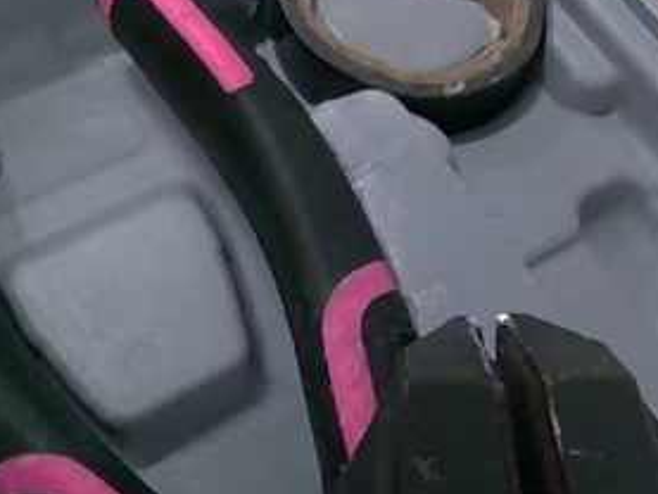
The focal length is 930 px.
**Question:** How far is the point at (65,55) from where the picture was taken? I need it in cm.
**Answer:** Roughly 13.7 cm.

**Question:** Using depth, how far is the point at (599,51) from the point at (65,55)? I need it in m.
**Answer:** ~0.079 m

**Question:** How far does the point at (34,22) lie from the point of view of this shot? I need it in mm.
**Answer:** Maybe 135 mm.

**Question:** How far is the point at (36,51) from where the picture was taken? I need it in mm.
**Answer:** About 136 mm from the camera.

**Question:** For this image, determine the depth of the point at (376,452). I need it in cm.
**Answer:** The point at (376,452) sits about 7.2 cm away.

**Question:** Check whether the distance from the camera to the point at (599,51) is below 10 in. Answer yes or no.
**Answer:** Yes

